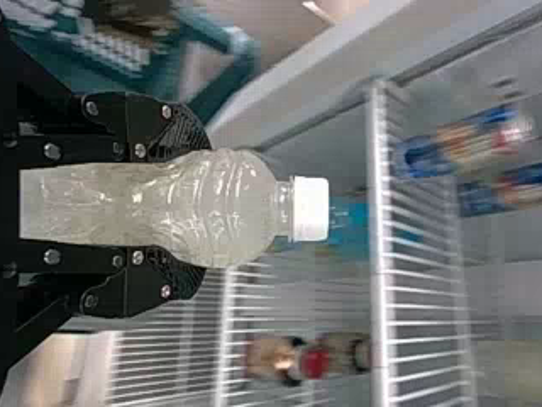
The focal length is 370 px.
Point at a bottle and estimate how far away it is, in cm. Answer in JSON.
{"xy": [285, 360], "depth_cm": 46.8}
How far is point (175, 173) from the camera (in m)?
0.15
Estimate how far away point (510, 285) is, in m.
0.59
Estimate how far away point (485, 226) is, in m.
0.63
